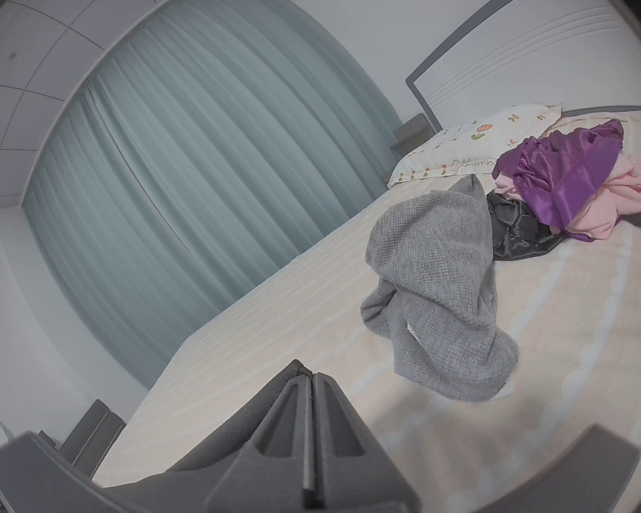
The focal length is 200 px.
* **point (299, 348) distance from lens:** 33.3 cm
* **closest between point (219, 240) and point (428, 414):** point (428, 414)
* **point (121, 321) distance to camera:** 131.8 cm
